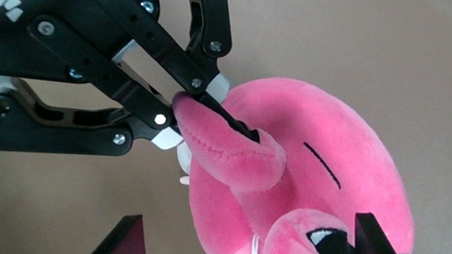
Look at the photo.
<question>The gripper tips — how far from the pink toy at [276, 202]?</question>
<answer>4.2cm.</answer>
